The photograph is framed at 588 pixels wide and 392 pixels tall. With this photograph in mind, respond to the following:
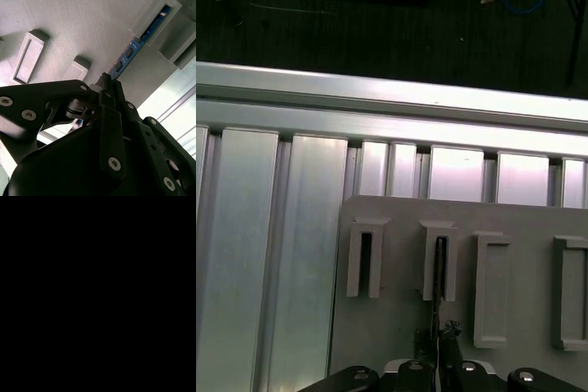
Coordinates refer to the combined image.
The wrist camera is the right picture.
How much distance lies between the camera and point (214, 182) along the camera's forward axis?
7.29 inches

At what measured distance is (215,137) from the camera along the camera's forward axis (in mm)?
188

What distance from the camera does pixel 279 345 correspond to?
0.178 m

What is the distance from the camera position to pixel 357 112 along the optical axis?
7.44 inches

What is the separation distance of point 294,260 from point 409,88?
0.382 feet

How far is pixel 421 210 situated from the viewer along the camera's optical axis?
0.177 metres

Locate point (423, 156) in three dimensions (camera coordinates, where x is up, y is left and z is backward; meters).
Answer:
(0.023, -0.019, -0.189)

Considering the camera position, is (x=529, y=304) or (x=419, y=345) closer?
(x=419, y=345)

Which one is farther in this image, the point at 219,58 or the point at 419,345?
the point at 219,58

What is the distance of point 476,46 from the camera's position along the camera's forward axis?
101.3cm

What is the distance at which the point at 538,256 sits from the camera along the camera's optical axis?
17.6 cm

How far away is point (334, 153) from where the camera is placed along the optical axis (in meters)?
0.185

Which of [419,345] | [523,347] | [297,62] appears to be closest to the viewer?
[419,345]

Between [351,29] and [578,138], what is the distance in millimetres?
986

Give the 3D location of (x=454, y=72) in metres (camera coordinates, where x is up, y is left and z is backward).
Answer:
(0.387, -0.199, -1.006)

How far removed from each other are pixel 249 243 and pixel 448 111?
0.440 feet

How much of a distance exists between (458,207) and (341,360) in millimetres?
104

